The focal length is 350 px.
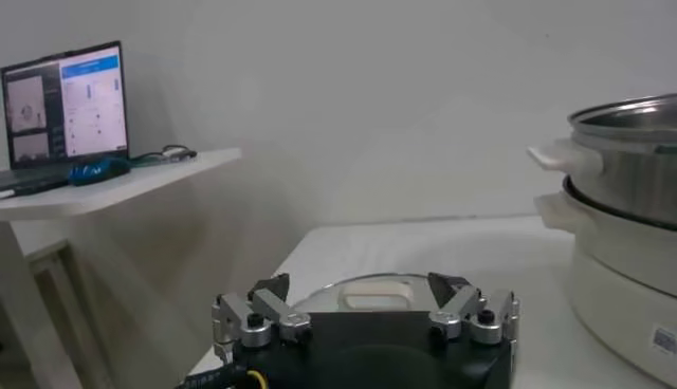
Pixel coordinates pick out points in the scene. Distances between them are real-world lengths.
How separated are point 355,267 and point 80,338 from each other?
3.280ft

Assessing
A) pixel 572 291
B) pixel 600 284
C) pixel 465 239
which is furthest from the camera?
pixel 465 239

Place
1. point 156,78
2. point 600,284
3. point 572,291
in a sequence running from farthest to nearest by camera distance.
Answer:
point 156,78 > point 572,291 > point 600,284

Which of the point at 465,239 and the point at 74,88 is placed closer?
the point at 465,239

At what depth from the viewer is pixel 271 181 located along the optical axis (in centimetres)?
80.0

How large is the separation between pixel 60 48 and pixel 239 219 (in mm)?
599

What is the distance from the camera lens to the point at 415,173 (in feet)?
2.359

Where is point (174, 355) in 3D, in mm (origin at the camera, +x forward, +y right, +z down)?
(1035, -505, 474)

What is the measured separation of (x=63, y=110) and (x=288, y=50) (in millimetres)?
520

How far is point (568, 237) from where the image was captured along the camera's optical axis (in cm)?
56.7

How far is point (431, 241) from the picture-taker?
635 millimetres

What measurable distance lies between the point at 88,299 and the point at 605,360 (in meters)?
1.271

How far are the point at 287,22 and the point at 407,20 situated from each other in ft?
0.782

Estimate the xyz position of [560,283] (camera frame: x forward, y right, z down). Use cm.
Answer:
(45.4, 28.8, 11.3)

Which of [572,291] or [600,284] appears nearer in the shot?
[600,284]

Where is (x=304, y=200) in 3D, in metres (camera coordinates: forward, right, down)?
(0.794, -0.086, 0.006)

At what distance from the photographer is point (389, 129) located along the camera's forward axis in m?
0.706

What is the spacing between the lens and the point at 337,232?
0.747 metres

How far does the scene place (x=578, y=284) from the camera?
1.213 ft

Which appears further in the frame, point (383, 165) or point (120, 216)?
point (120, 216)

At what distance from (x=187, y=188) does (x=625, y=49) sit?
3.044 ft

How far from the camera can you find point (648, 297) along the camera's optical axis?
0.933ft

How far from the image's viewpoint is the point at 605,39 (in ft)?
1.886
